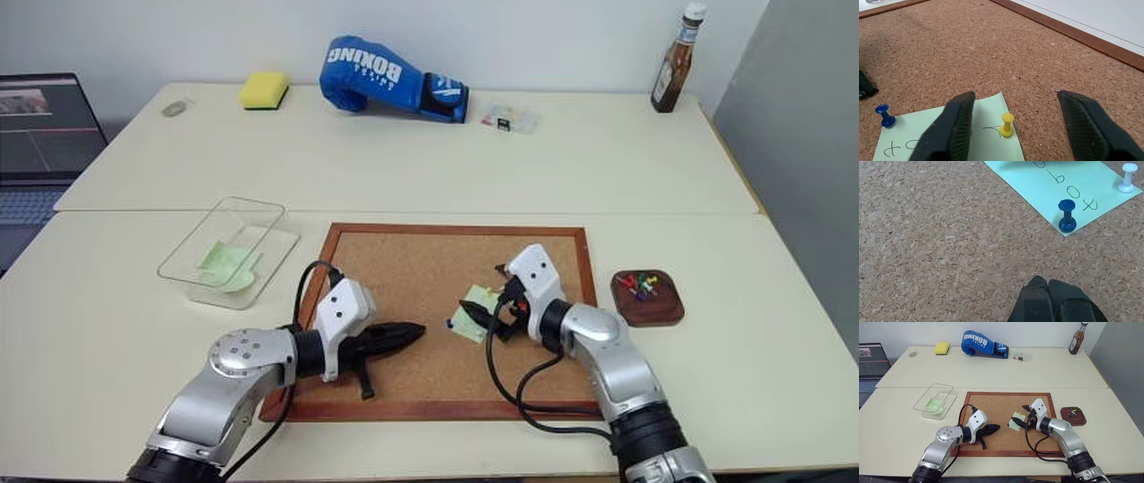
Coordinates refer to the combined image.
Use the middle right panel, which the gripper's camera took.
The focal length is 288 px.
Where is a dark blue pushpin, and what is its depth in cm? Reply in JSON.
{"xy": [1066, 215], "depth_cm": 12.1}
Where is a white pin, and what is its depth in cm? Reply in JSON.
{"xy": [1129, 177], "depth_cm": 13.6}
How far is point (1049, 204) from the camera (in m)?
0.136
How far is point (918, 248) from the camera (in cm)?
12.2
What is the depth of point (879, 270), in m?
0.115
